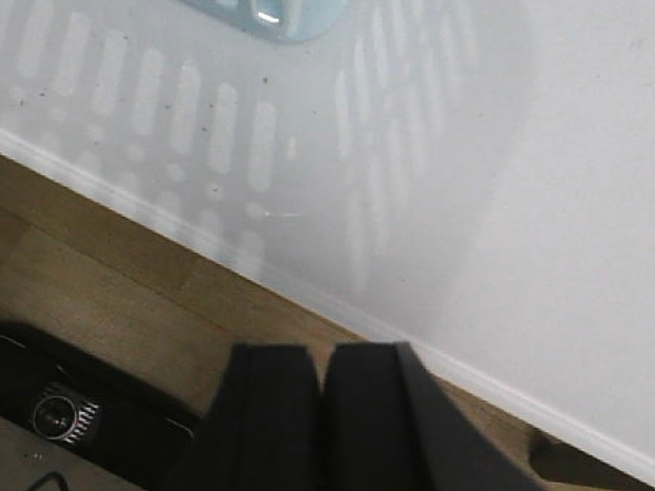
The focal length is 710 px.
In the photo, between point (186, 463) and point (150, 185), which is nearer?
point (186, 463)

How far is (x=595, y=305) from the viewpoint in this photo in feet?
1.040

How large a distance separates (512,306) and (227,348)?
0.820 meters

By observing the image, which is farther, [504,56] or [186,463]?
[504,56]

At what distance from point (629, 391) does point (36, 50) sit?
0.302 m

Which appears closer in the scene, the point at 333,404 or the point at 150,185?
the point at 333,404

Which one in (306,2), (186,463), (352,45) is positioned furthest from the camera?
(352,45)

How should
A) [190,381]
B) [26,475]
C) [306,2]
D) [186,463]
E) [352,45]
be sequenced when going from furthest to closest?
[190,381], [26,475], [352,45], [306,2], [186,463]

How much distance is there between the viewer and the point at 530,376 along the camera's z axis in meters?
0.309

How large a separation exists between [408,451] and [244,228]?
23.0 centimetres

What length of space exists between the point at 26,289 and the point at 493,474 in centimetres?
111.7

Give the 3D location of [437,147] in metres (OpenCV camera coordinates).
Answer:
(0.051, -0.045, 0.326)

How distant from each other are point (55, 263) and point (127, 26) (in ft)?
2.794

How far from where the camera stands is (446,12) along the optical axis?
0.339m

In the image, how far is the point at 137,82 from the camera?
12.57 inches

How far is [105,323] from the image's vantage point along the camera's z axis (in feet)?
3.555

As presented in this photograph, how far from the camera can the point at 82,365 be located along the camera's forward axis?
3.490 feet

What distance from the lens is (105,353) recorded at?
1.075 meters

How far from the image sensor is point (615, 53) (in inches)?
13.46

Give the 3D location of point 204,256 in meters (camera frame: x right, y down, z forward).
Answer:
(-0.054, 0.005, 0.308)

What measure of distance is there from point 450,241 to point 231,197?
0.099 metres

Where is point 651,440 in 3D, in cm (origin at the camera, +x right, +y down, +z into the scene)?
(13.5, 8.1, 30.7)

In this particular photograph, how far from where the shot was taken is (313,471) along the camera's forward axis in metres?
0.085
